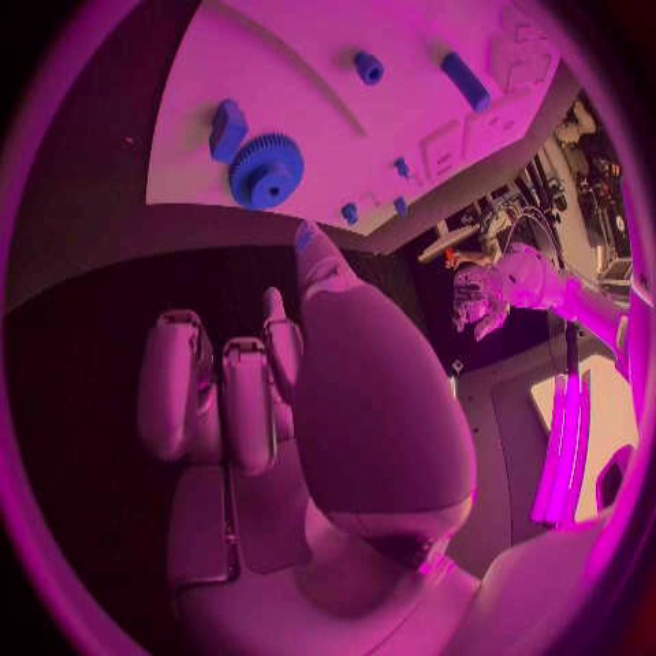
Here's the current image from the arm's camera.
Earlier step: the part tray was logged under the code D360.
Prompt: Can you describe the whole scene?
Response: A robotic hand with thick, rounded fingers fills the lower part of a round, magenta-tinted fisheye view. Beyond it is a pale surface with recessed shapes and several blue parts, including a toothed wheel and a cylinder. On the right are another robotic hand and arm, glowing pink tubes and a cluttered background.

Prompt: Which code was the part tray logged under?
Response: D360

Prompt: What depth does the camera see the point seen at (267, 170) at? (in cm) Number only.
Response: 10.8

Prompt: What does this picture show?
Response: A robot hand is near a pale surface holding several blue parts, seen through a fisheye lens with a strong pink-purple tint.

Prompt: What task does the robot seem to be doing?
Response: It seems to be handling or sorting blue parts on a pale surface.

